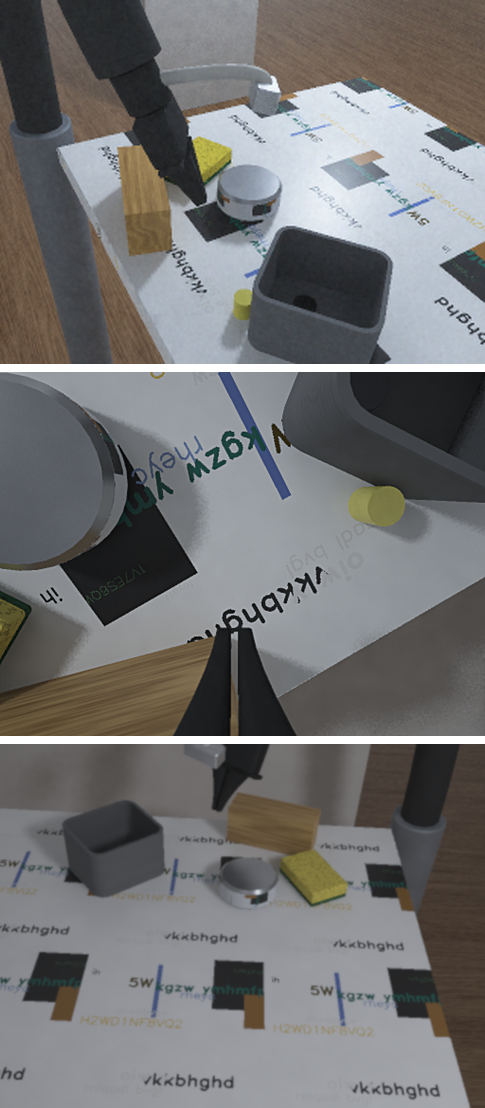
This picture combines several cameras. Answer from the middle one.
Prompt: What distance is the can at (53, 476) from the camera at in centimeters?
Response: 13.9

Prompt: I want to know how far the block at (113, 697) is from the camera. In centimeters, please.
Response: 16.0

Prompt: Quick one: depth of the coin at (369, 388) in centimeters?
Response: 17.9

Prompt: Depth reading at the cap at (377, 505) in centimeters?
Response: 17.3

